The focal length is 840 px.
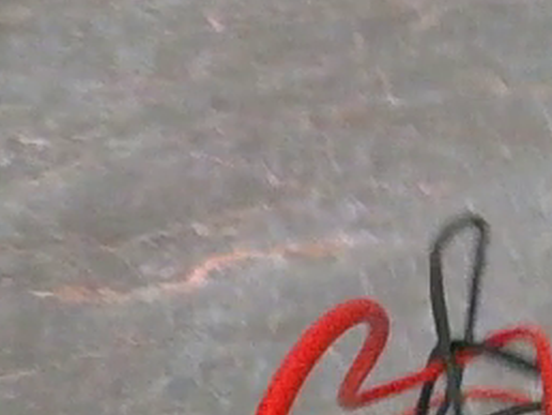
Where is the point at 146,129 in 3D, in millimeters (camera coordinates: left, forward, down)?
(80, 517, -47)

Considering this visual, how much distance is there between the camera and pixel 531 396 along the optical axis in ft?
1.17

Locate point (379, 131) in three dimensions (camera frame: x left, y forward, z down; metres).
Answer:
(-0.056, 0.465, -0.040)

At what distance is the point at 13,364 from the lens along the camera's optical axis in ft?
1.44

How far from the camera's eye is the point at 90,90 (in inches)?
21.77

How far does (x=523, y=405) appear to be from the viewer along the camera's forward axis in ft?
1.16

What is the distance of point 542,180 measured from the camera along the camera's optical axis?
420mm

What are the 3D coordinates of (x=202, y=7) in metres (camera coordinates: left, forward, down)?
(0.050, 0.570, -0.132)

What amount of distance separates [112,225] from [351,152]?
0.14 metres

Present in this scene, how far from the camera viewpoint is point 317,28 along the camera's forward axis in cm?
52.7

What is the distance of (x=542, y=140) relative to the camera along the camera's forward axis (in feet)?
1.42

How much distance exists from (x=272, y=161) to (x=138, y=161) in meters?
0.09

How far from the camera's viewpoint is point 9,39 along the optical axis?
0.61 metres

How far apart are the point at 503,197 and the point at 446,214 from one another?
0.03m

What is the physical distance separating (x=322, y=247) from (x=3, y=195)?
0.702ft

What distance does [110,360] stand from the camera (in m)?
0.42

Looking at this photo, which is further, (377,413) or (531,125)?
(531,125)

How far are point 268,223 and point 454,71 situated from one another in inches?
5.32

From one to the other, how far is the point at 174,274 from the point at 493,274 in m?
0.16
